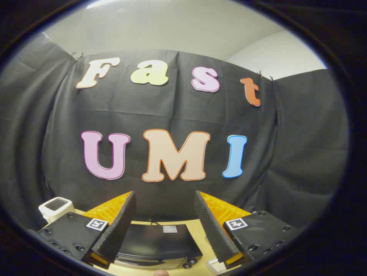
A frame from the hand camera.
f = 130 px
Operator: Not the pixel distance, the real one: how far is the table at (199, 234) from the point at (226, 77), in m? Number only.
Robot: 1.18
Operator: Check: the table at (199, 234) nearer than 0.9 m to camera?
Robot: Yes
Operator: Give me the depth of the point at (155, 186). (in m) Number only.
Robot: 0.61
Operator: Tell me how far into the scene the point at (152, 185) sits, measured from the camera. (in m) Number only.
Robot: 0.61
